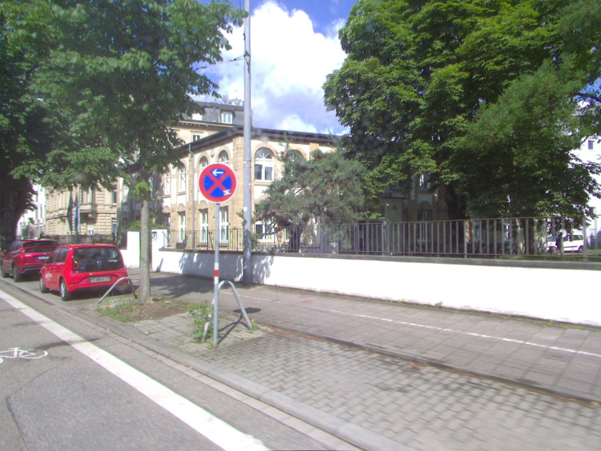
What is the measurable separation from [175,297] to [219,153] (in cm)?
1672

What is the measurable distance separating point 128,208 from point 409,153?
92.6ft

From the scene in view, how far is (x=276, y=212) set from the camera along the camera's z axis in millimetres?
14821

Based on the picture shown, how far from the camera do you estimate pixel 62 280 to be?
396 inches

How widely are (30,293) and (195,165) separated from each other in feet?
53.3

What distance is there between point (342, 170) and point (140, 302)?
11.1 meters

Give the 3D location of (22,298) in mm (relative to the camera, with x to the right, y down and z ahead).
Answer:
(-7562, 1916, 10118)

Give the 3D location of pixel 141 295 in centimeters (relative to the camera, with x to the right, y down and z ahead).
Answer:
(-421, 180, 983)

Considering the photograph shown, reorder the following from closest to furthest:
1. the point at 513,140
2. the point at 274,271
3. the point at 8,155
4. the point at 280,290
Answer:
the point at 280,290, the point at 274,271, the point at 513,140, the point at 8,155

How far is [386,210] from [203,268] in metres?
13.4

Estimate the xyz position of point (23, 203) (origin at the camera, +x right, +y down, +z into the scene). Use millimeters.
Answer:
(-16051, -1192, 21640)

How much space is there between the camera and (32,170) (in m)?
17.3

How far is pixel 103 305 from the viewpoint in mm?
8078

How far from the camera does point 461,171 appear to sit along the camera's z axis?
57.4ft

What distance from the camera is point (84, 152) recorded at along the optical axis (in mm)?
17049

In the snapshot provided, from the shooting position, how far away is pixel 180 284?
11996mm

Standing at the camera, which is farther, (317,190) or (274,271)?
(317,190)

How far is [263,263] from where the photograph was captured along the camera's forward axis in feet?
37.6

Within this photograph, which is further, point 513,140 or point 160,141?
point 513,140

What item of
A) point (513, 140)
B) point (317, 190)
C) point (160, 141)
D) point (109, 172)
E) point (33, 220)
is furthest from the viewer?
point (33, 220)

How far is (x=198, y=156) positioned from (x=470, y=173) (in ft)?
60.8

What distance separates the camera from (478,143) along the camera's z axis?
13.2m

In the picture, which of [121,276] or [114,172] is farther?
[114,172]
